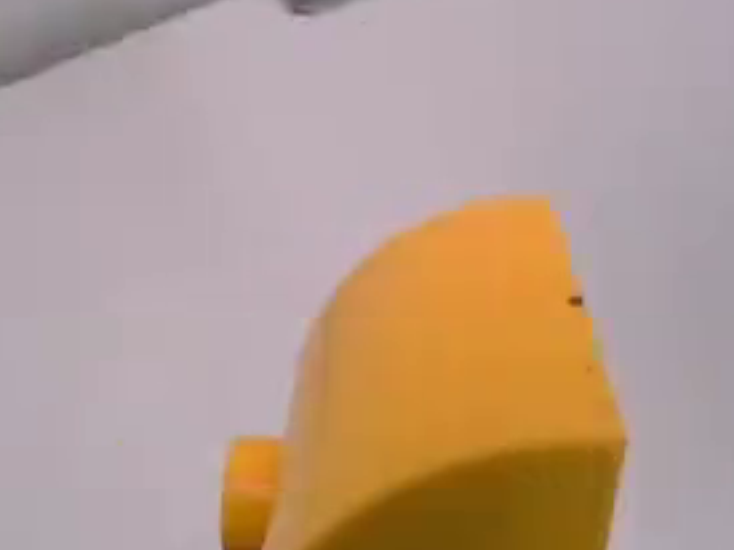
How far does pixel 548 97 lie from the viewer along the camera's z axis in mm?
399

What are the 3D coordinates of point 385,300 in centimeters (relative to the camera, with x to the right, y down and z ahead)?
(0.1, 0.2, 7.3)

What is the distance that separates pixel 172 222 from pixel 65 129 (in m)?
0.068

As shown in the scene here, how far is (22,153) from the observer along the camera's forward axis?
404mm

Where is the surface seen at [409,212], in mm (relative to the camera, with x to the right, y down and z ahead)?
(15, -23, 376)

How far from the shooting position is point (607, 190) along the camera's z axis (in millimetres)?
374

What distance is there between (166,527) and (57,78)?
0.201 metres

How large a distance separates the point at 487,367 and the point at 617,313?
0.296 metres

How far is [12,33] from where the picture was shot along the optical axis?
1.417 feet

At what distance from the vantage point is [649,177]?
37.6 cm

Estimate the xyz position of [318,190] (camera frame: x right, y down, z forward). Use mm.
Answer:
(-18, -31, 383)

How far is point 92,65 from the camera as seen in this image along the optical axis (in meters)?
0.428

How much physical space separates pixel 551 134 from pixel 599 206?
0.121 ft

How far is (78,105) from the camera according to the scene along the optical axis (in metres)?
0.416

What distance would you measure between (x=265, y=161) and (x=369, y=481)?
342 mm

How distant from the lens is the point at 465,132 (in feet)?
1.288

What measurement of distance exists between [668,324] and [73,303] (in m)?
0.203

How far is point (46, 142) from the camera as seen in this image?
406mm
